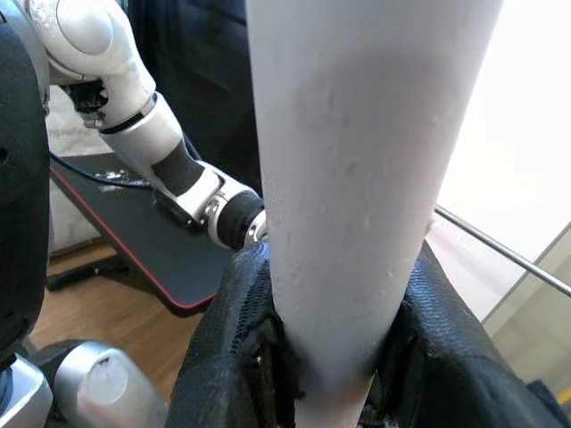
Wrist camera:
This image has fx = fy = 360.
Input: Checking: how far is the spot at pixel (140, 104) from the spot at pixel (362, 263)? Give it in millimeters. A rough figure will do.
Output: ~301 millimeters
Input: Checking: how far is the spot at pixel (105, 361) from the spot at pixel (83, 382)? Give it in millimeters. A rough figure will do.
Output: ~28 millimeters
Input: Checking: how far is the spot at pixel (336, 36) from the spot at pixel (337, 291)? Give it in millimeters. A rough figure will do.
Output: ~37 millimeters
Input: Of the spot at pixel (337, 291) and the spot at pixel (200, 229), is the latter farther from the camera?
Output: yes
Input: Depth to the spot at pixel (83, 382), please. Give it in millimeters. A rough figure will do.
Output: ~362 millimeters
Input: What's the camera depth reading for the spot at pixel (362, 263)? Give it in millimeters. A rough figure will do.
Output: ~57 millimeters
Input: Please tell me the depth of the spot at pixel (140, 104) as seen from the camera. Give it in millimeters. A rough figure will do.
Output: ~306 millimeters
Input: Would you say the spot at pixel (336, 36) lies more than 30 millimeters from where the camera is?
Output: yes
